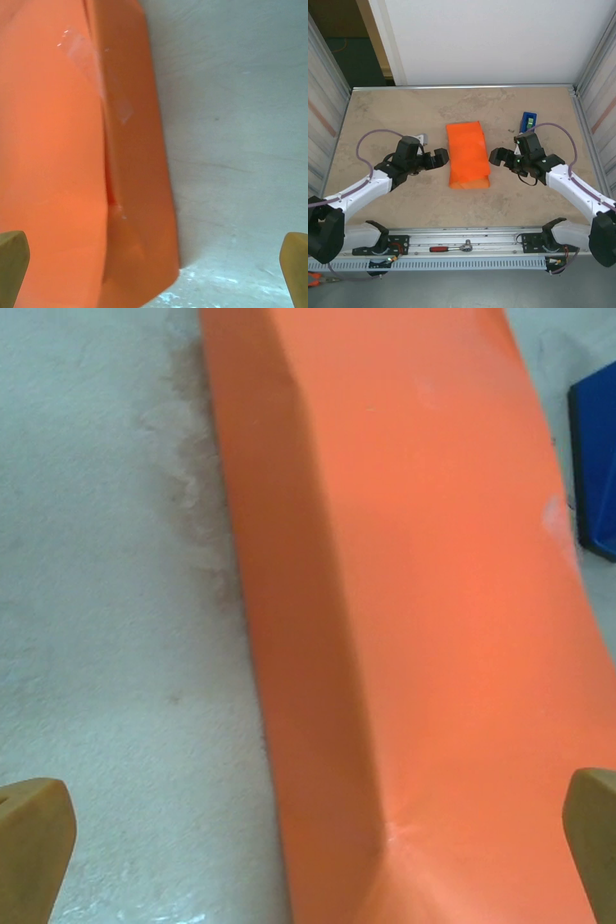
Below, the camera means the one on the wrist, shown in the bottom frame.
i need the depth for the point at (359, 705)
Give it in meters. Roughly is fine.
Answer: That's 0.16 meters.
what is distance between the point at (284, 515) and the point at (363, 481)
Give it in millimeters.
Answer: It comes to 30 millimeters.
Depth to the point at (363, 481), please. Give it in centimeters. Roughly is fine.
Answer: Close to 17 centimeters.
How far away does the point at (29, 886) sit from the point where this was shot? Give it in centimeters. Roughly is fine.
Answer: 8 centimeters, roughly.
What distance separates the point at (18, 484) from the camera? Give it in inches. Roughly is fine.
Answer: Close to 7 inches.
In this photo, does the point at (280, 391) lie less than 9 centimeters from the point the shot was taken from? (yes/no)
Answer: No.
